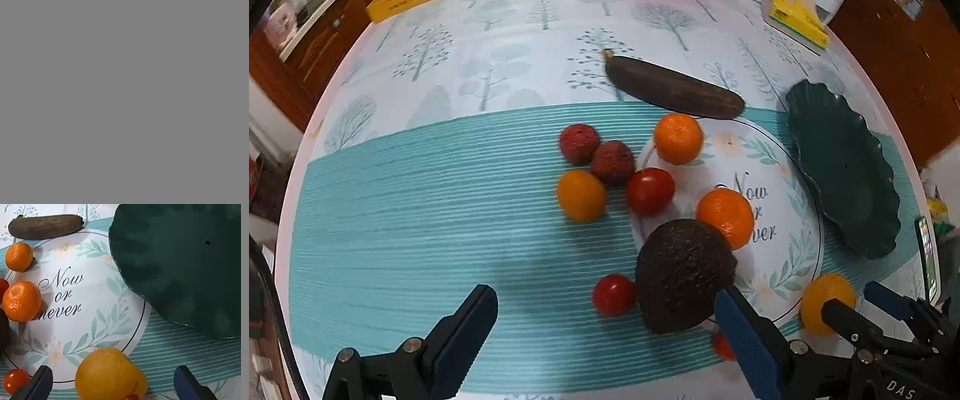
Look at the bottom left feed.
the banana at <45, 226> camera distance (mm) = 212
proximity winner the point at <26, 376> vs the point at <36, 333> = point at <26, 376>
the point at <22, 373> distance from viewpoint (mm) = 146
lens-to-point at <90, 387> distance (mm) = 110
the point at <29, 303> camera distance (mm) = 164
